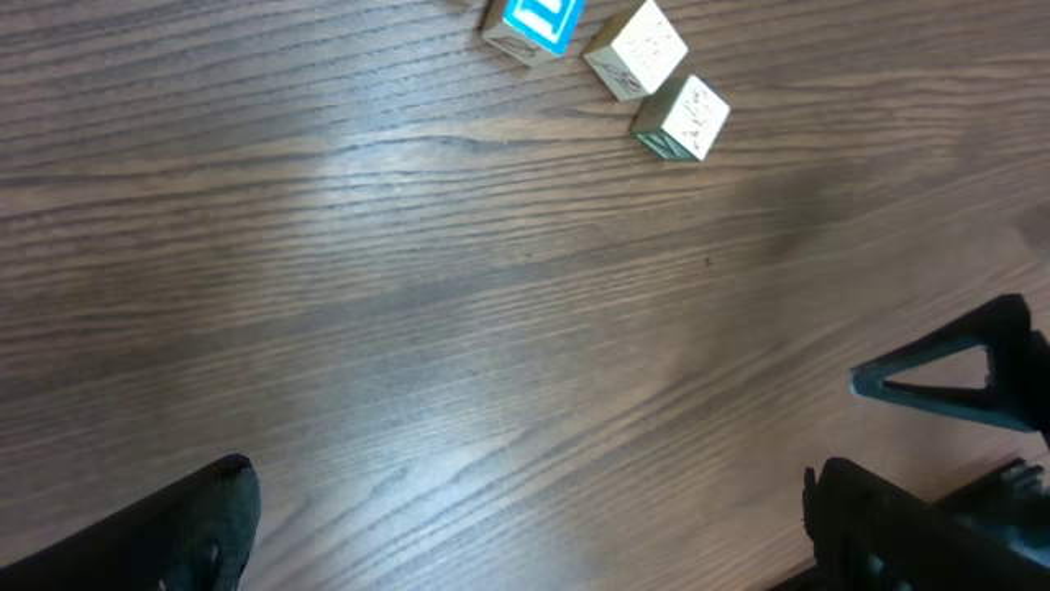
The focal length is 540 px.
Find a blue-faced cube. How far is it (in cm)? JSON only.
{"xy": [530, 25], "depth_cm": 21.8}
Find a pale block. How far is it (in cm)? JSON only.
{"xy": [635, 51], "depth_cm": 23.8}
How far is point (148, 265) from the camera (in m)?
0.211
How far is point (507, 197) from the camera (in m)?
0.262
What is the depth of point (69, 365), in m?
0.208
